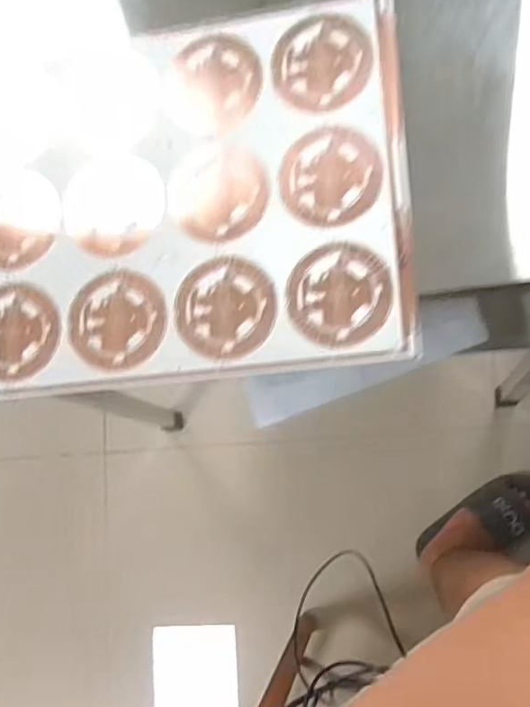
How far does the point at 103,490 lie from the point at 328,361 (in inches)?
34.45

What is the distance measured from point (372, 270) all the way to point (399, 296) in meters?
0.032

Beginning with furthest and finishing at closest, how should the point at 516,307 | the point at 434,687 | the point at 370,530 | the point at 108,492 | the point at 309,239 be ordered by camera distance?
the point at 108,492 > the point at 370,530 > the point at 516,307 > the point at 309,239 > the point at 434,687

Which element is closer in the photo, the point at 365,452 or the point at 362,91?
the point at 362,91

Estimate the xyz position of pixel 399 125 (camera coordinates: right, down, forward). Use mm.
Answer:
(118, -190, 520)

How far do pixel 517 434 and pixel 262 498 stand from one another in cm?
50.7

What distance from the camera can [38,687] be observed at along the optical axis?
181.6 cm

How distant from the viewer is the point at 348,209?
515mm

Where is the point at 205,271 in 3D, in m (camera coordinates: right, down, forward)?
(-0.049, -0.068, 0.535)

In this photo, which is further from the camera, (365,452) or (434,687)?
(365,452)

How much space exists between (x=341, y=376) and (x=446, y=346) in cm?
12.8

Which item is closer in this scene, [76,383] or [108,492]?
[76,383]

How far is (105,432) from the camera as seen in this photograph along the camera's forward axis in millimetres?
1227

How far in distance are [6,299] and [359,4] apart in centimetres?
40.6

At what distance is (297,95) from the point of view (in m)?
0.550

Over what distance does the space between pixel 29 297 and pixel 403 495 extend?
719mm

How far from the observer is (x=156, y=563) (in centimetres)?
125.5

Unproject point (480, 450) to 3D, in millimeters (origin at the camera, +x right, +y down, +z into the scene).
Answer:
(399, 178, 1012)

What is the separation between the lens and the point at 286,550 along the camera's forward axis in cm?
111.9

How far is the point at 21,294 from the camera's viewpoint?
1.879ft

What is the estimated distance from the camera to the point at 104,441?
1.234 meters

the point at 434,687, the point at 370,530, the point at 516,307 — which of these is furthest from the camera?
the point at 370,530

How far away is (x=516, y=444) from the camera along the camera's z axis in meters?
0.989
